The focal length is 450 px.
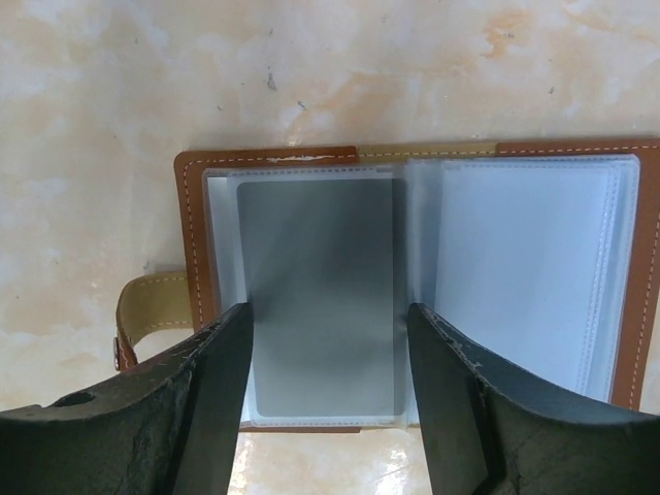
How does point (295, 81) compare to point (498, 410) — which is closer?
point (498, 410)

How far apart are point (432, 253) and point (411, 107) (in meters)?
0.047

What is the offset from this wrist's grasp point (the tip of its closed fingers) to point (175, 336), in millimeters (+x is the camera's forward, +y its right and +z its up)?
(14, -56, -11)

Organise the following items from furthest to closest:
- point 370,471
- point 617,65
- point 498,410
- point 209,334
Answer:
point 370,471
point 617,65
point 209,334
point 498,410

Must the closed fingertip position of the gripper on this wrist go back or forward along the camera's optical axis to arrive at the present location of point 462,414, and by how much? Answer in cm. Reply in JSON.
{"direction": "back", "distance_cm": 6.3}

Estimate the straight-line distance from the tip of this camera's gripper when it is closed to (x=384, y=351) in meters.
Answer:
0.024

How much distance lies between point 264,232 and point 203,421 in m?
0.066

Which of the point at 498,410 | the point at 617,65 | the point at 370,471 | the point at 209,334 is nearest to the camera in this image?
the point at 498,410

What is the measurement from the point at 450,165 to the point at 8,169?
5.65 inches

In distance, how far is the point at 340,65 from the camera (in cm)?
13.7

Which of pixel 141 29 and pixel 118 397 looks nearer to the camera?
pixel 118 397

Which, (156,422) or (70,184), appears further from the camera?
(70,184)

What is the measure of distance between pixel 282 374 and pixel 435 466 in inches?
2.62

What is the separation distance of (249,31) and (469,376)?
11.5 cm

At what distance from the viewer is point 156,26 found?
0.135m

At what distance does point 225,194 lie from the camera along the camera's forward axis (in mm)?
143

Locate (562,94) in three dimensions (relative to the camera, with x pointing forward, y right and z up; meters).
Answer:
(0.137, 0.073, 0.048)

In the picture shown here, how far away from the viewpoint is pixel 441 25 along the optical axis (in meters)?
0.133

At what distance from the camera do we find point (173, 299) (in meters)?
0.156

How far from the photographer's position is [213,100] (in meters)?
0.140

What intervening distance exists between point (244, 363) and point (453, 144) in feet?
0.305

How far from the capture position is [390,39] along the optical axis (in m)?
0.134

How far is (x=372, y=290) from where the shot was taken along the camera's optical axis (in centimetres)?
14.9

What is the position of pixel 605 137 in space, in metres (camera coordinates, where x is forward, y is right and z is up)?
(0.140, 0.089, 0.035)

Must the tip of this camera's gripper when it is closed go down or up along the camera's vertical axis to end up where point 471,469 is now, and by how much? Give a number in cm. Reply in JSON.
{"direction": "down", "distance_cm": 1.9}

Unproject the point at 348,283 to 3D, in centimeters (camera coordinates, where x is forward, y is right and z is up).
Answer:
(14.8, 0.6, -1.2)

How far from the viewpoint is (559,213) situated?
139 mm
